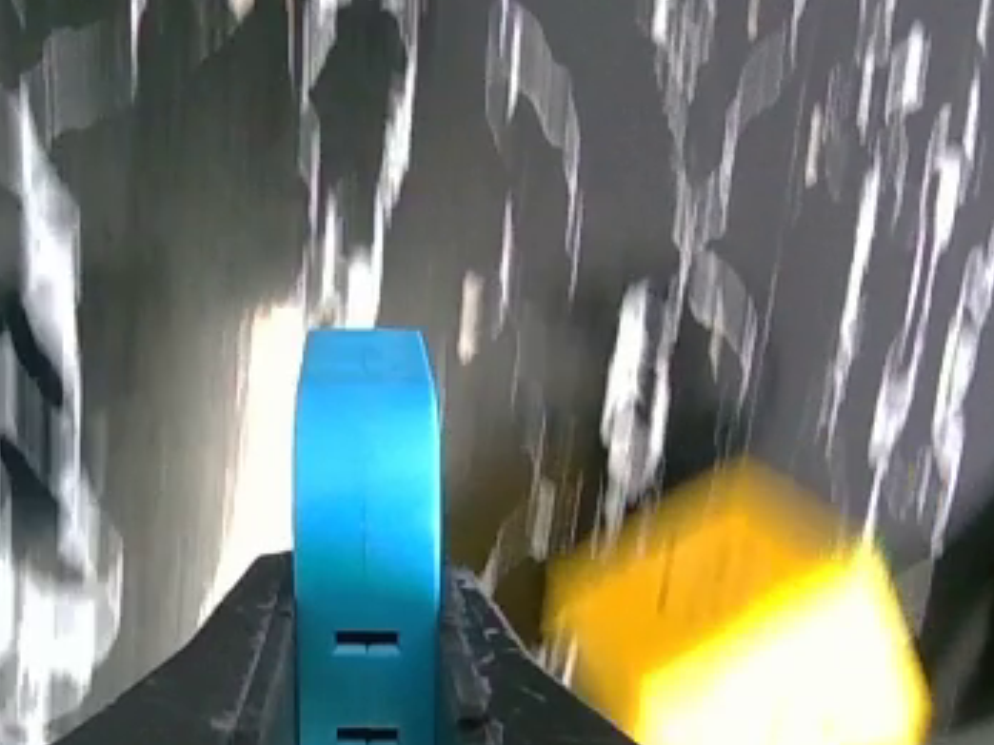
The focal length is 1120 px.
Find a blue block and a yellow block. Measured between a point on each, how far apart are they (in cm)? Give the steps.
Blue block: at (367, 409), depth: about 12.5 cm
Yellow block: at (735, 629), depth: about 22.8 cm
Offset across the image: about 8.4 cm
Depth offset = 22.8 - 12.5 = 10.3 cm
Straight-line distance = sqrt(offset across the image^2 + depth offset^2) = sqrt(8.4^2 + 10.3^2) = 13.3 cm
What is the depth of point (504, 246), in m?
0.26
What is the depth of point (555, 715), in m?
0.10
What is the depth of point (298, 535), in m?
0.12
